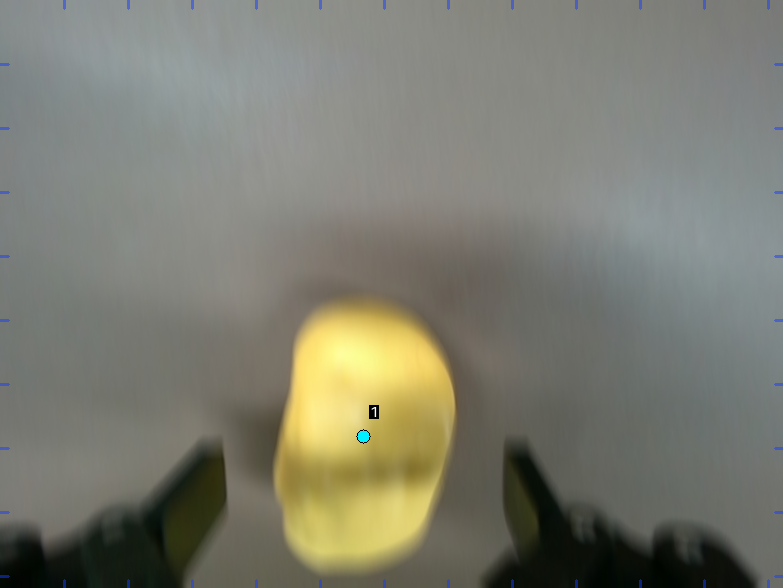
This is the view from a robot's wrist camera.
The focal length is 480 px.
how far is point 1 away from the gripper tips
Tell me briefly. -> 3.5 cm from the fingertips.
